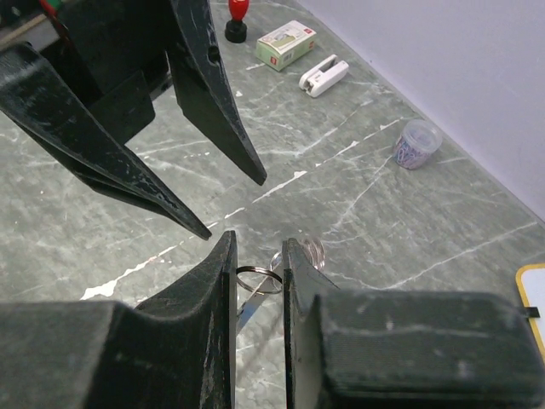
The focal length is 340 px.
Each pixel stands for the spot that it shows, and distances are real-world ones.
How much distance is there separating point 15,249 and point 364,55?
66.1 centimetres

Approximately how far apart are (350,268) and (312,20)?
0.548m

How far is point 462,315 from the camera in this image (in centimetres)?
3.3

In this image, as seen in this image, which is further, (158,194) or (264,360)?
(264,360)

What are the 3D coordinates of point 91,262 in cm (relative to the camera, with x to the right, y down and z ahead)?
(-21.3, 6.8, 37.8)

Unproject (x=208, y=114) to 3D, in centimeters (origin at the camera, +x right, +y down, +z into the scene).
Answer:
(-4.0, -5.0, 19.1)

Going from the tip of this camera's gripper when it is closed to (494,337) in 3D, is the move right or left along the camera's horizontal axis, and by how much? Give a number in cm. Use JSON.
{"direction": "right", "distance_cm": 2.3}

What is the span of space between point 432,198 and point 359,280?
194 millimetres

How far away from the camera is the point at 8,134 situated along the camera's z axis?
1.441ft

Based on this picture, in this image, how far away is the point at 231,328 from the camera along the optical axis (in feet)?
0.366

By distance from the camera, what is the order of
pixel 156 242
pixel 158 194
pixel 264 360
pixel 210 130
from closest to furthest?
1. pixel 158 194
2. pixel 210 130
3. pixel 264 360
4. pixel 156 242

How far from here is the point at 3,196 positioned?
0.397 metres

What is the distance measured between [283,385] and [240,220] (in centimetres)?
19.9

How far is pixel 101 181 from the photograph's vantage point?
0.581 feet

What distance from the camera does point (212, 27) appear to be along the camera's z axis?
0.160 meters

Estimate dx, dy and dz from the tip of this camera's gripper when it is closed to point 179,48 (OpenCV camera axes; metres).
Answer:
(-0.045, -0.091, 0.011)

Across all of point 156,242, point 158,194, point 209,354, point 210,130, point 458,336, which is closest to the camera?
point 458,336

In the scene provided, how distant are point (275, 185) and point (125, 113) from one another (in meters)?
0.303

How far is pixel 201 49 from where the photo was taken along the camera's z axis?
0.160 meters

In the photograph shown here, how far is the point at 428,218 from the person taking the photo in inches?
19.60

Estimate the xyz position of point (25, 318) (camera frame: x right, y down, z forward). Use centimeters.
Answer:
(-2.5, 1.1, 3.2)

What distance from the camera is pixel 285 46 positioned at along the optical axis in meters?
0.582

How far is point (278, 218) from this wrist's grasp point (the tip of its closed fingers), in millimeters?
301

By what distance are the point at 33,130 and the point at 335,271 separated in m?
0.364

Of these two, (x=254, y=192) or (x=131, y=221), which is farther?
(x=254, y=192)

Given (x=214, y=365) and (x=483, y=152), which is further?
(x=483, y=152)

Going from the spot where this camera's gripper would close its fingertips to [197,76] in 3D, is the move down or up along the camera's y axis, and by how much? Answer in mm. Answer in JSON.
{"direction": "up", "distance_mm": 80}
